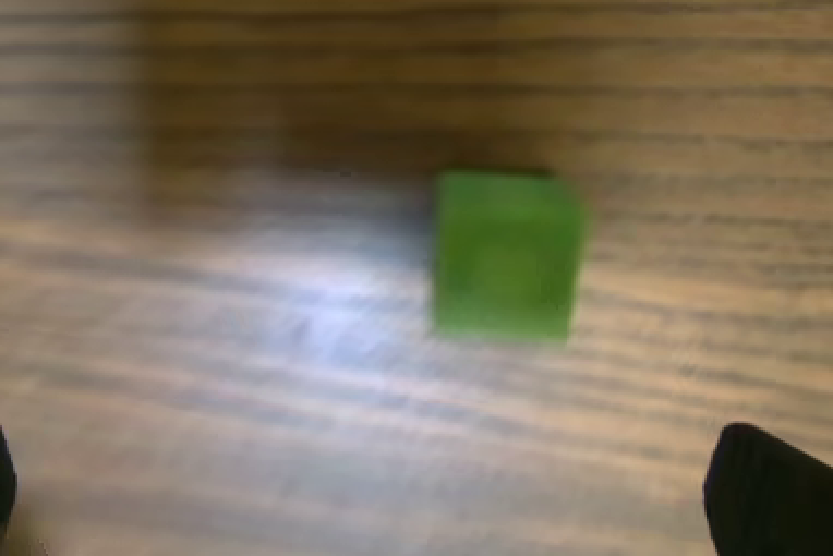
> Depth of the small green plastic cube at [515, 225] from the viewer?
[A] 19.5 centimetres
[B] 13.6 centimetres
[B]
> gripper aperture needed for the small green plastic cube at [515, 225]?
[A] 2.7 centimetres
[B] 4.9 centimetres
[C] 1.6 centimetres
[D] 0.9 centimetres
[A]
